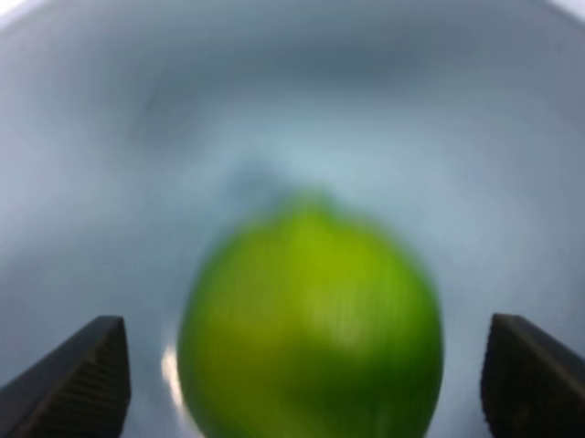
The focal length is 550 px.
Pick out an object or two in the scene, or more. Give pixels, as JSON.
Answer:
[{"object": "blurred lime", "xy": [311, 329]}]

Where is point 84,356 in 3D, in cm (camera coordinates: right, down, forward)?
(-3.6, 2.3, 9.7)

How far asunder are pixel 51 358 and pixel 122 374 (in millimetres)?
23

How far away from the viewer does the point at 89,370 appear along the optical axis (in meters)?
0.098

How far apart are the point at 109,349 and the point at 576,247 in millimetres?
148

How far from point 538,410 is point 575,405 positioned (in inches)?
0.46

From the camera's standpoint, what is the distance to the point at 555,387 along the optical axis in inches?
3.68

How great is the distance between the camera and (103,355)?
0.343 ft

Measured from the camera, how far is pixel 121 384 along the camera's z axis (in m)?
0.116

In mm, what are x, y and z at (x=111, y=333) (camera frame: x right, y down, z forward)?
(-35, 22, 109)

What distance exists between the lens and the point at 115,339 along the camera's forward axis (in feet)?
0.365

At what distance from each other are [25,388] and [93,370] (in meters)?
0.015

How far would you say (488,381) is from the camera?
0.118m

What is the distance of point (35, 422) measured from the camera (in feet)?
0.258

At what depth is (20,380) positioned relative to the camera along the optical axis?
0.089m
